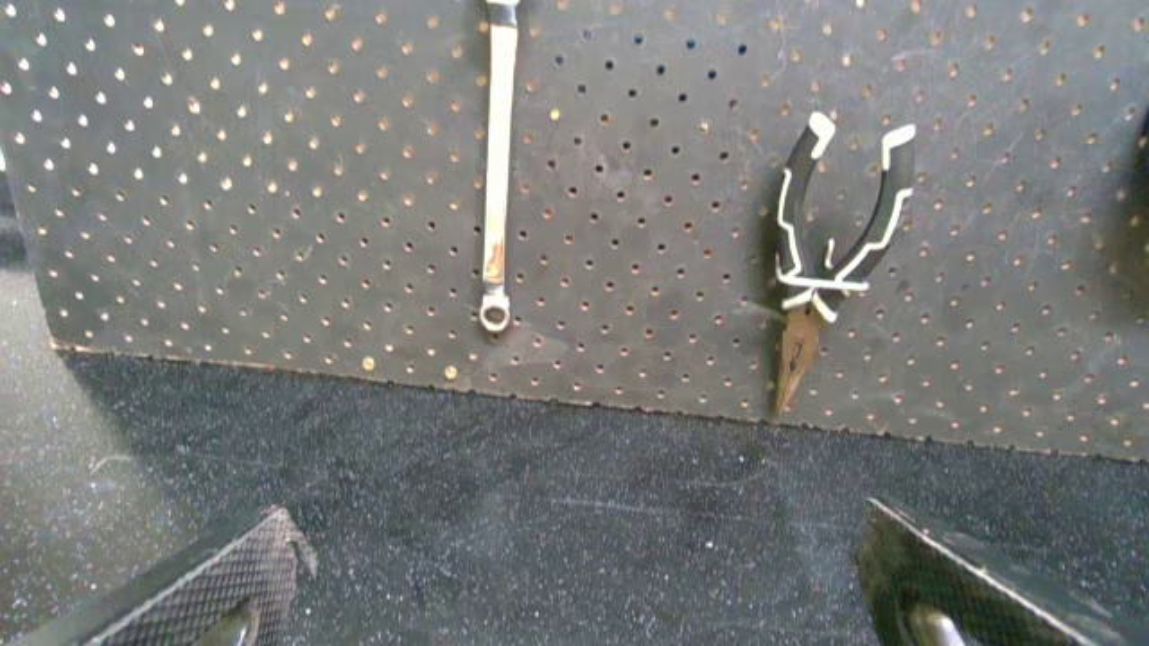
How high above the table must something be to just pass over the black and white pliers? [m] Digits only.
0.173

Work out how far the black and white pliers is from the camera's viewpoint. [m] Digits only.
0.308

